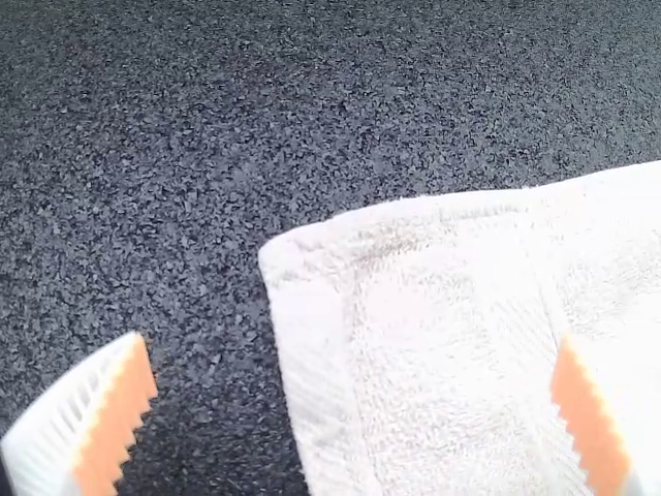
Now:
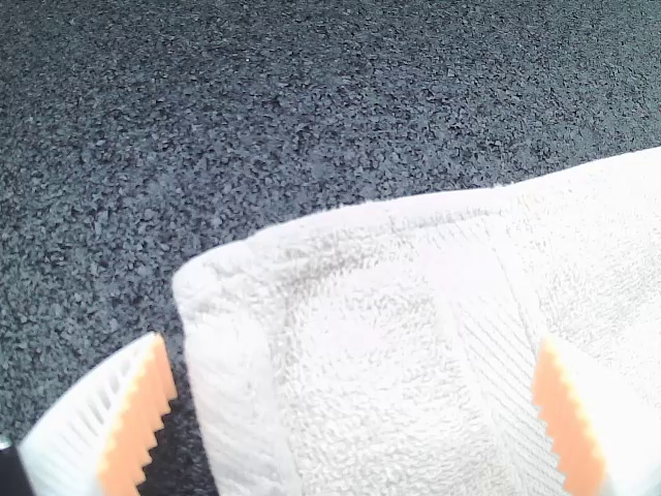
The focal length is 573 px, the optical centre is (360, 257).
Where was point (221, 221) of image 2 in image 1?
[298, 206]
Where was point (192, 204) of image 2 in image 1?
[272, 190]
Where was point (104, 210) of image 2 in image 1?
[193, 191]
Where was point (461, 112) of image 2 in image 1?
[496, 123]
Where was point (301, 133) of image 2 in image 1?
[364, 135]
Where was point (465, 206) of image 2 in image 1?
[499, 203]
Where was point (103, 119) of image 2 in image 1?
[188, 111]
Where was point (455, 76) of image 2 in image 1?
[492, 92]
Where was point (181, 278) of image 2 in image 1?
[266, 251]
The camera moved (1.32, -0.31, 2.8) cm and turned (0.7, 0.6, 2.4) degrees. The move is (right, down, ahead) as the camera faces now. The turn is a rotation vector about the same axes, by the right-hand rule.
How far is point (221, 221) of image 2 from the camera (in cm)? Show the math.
Same point in image 1: (298, 206)
Lens distortion: small
Corrected for the turn = (298, 206) rotated by (-0.7, -0.6, -2.4) degrees = (290, 216)
Parallax in x = 290 - 221 = 69 px
Pixels from centre = 290 - 360 = -70 px
Depth = (focal length × move right - pixels from centre × move ahead) / parallax = (573 × 1.32 - (-70) × 2.8) / 69 = (756.36 - (-196)) / 69 = 952.36 / 69 = 13.8 cm
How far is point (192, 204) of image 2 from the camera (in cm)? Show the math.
Same point in image 1: (272, 190)
Lens distortion: too large to triangulate
Depth ≈ 13.3 cm
